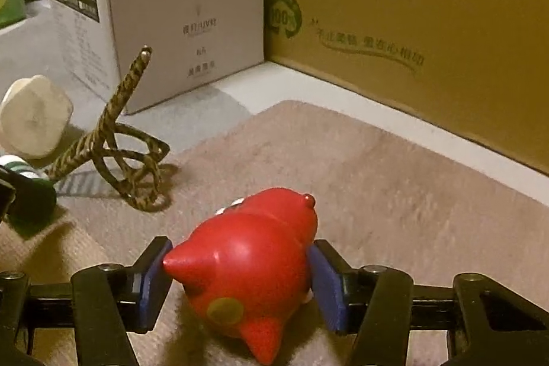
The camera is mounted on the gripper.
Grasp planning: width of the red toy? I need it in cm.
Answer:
3.8 cm
